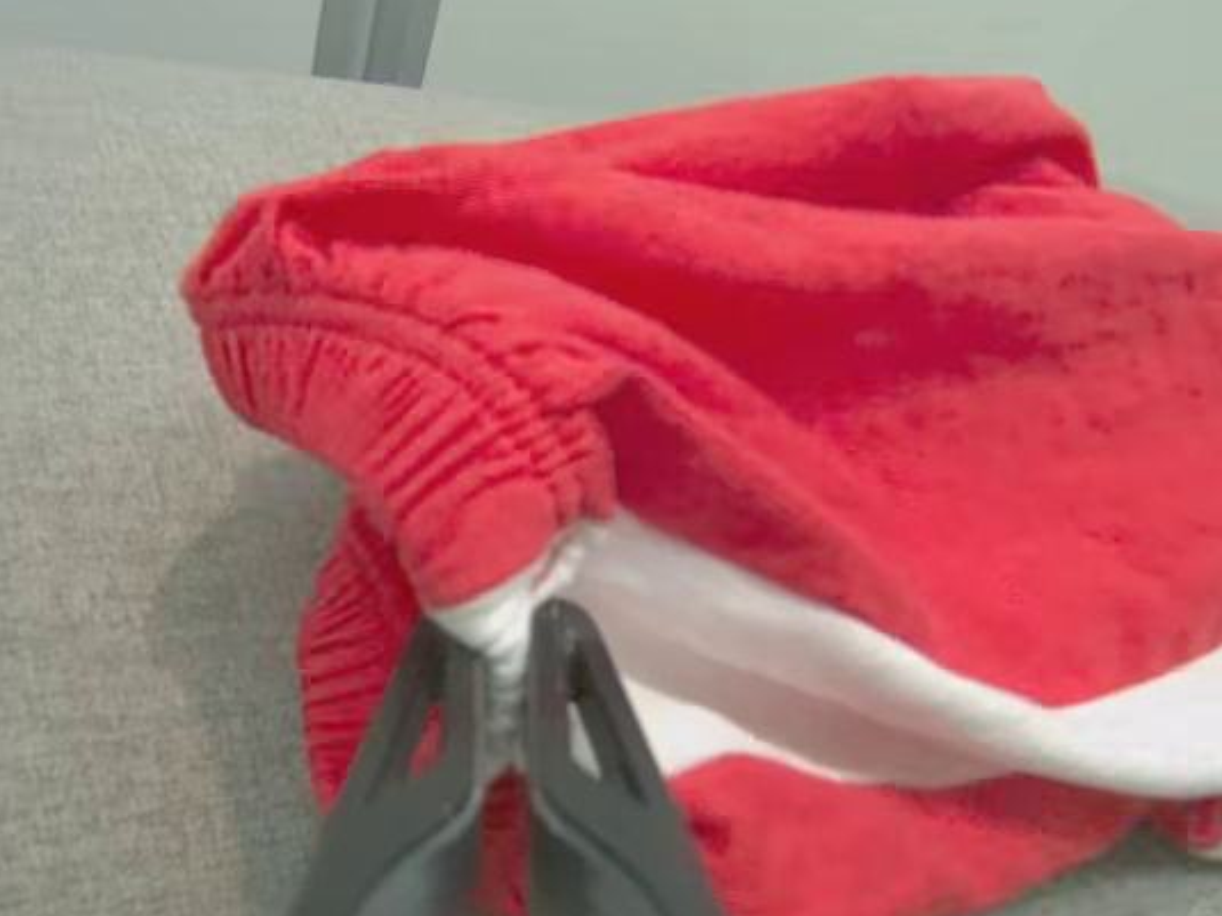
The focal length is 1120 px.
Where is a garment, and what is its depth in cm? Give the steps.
Location: (1019, 526)
Endpoints: (840, 87), (1034, 881)
Apparent size = √((1034 − 840)² + (881 − 87)²) = 817 px
Real size ≈ 11.8 cm
Depth = focal length × real size / apparent size = 1120 × 11.8 / 817 = 16.2 cm
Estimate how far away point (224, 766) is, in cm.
15.5
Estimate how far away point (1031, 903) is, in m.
0.176
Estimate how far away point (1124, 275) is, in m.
0.165
